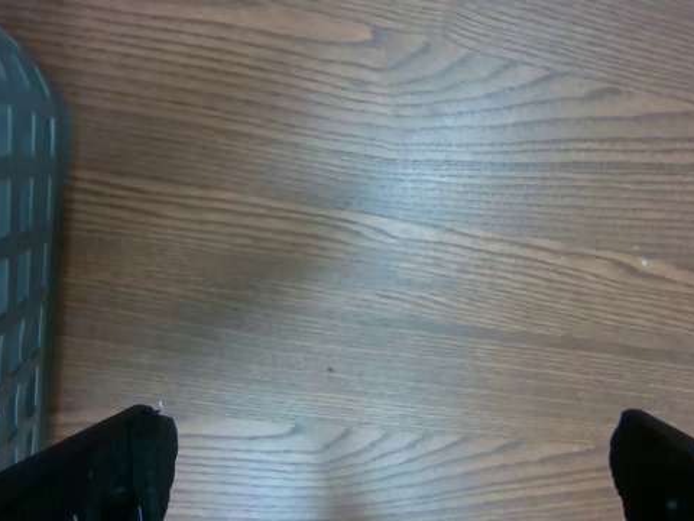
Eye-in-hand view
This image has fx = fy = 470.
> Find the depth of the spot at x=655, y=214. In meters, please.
0.344 meters
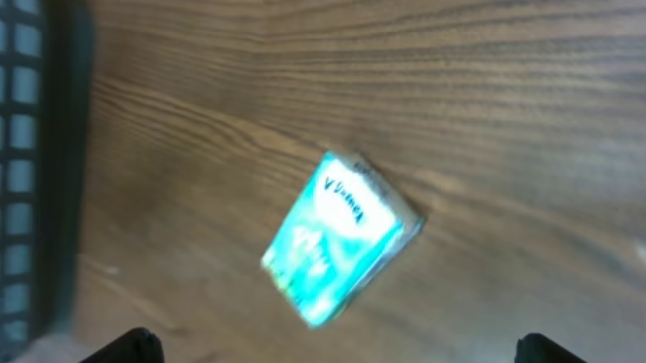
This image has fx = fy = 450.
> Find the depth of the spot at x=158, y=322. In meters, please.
0.356 meters
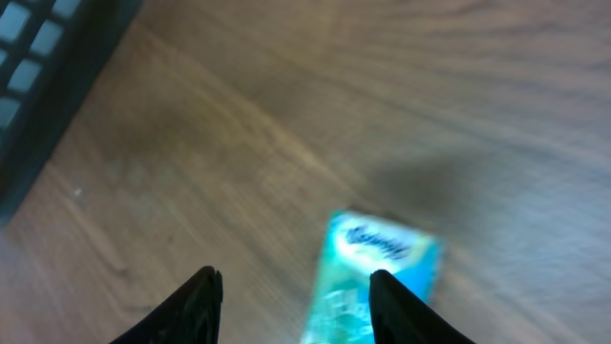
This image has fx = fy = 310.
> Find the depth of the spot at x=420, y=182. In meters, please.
0.165 meters
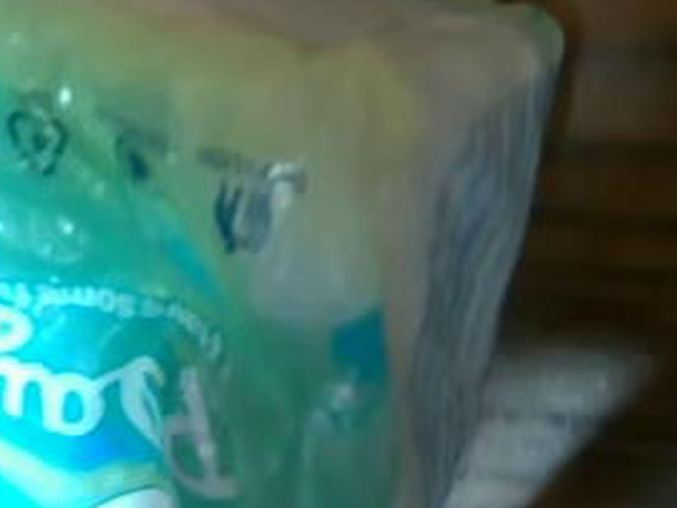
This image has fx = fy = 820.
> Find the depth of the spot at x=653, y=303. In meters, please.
0.072 meters
